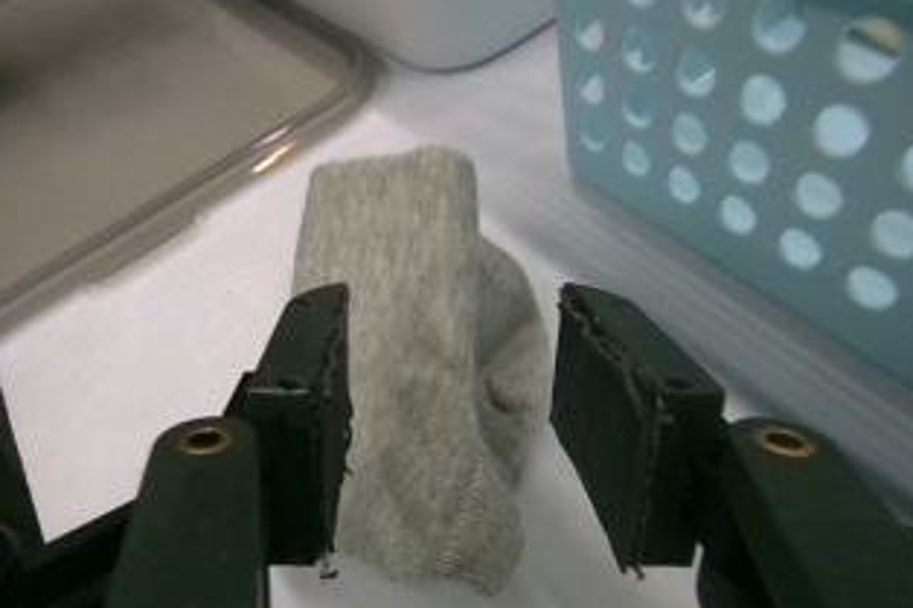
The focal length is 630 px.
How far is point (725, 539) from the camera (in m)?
0.066
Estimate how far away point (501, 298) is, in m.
0.142
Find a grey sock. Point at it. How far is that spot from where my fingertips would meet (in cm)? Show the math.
Where the fingertips would meet: at (449, 330), depth ~ 11.2 cm
Grey sock: at (434, 382), depth ~ 11.2 cm
Forward = object depth - fingertip depth = 11.2 - 11.2 = 0.0 cm
Right of the fingertips ~ -0.3 cm
Down from the fingertips ~ 0.9 cm
Distance = sqrt(forward**2 + right**2 + down**2) = sqrt(0.0**2 + (-0.3)**2 + 0.9**2) = 0.9 cm
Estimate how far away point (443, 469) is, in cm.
10.5
